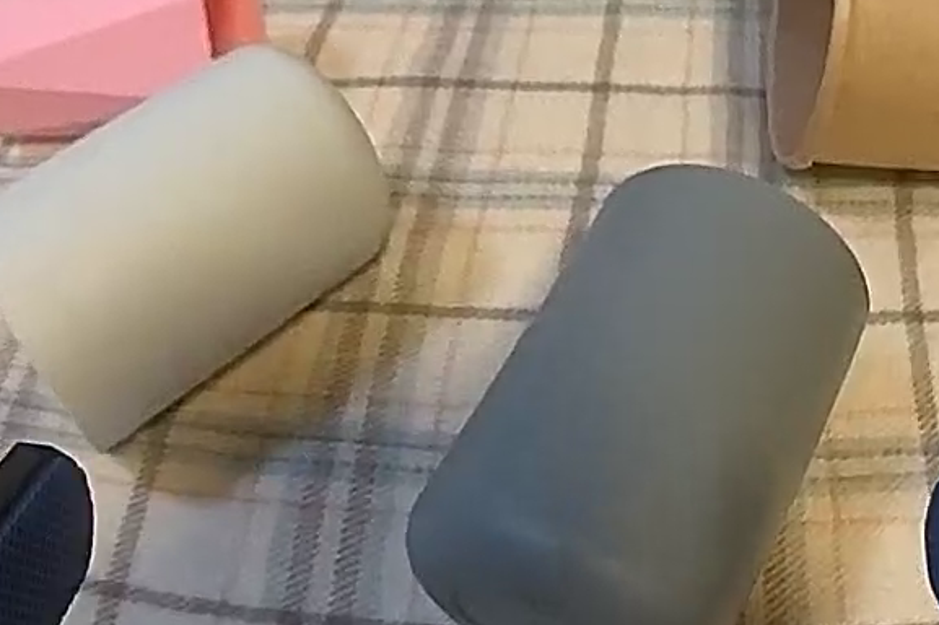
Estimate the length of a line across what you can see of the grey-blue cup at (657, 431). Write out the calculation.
True span ≈ 6.5 cm
Edge pixels: (513, 348), (789, 506)
Apparent span = √((789 − 513)² + (506 − 348)²) = 318 px
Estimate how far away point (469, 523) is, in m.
0.180
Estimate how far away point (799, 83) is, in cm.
31.7
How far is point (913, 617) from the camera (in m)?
0.208
